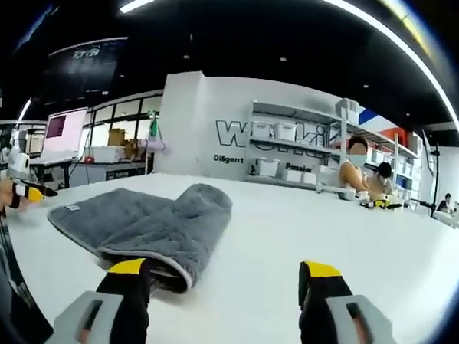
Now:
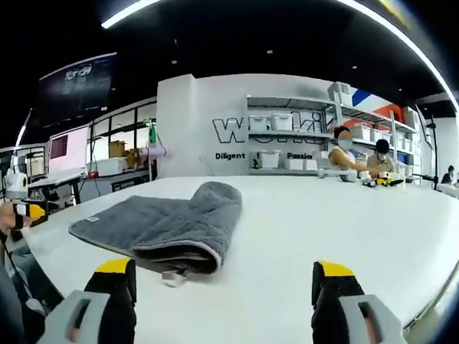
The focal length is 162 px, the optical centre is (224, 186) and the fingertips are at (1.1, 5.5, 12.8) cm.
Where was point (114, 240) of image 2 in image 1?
[88, 236]
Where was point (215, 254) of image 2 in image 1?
[185, 275]
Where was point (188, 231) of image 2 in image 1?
[162, 239]
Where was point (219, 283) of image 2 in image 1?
[190, 304]
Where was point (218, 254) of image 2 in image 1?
[189, 274]
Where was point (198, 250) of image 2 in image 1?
[166, 266]
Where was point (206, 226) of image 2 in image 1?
[183, 237]
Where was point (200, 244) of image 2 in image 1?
[169, 260]
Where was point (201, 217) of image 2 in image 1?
[181, 224]
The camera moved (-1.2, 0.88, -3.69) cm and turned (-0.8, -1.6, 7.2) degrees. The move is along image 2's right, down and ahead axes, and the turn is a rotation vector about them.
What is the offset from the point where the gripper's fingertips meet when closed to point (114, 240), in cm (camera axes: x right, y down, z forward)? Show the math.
Match in image 1: (88, 236)
Lens distortion: too large to triangulate
Estimated depth ≈ 23.8 cm
Right of the camera ≈ -20.4 cm
Down from the camera ≈ 10.1 cm
From the fingertips = (right, down, depth) - fingertips = (-20.4, 10.1, 23.8) - (1.1, 5.5, 12.8) = (-21.5, 4.6, 11.0) cm
Between the fingers? no
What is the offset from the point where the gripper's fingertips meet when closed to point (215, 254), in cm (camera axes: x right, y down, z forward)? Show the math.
Match in image 1: (185, 275)
Lens distortion: too large to triangulate
Estimated depth ≈ 17.6 cm
Right of the camera ≈ -1.0 cm
Down from the camera ≈ 7.9 cm
From the fingertips = (right, down, depth) - fingertips = (-1.0, 7.9, 17.6) - (1.1, 5.5, 12.8) = (-2.1, 2.4, 4.8) cm
Between the fingers? no
